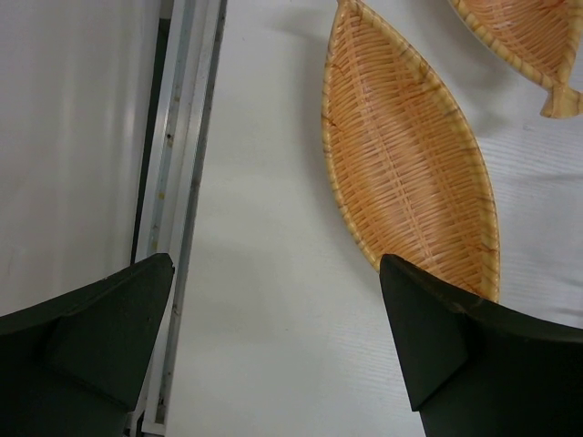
Is the point at (291, 405) or is the point at (426, 287) the farther one from the camera? -> Farther: the point at (291, 405)
The point at (521, 316) and the point at (252, 67): how much farther off is the second one? [centimetres] -> 19.1cm more distance.
Say the depth of the point at (512, 123). [centimetres] -> Depth: 27.7cm.
What's the distance from my viewpoint to the point at (152, 362)? [centimetres] -> Depth: 30.6cm.
Along the viewing direction, how far away is the point at (112, 263)? [centimetres] -> The point at (112, 263) sits about 33.0cm away.
Report the point-to-point distance between the point at (152, 362) and the point at (252, 67). [centimetres] -> Estimated: 25.9cm.
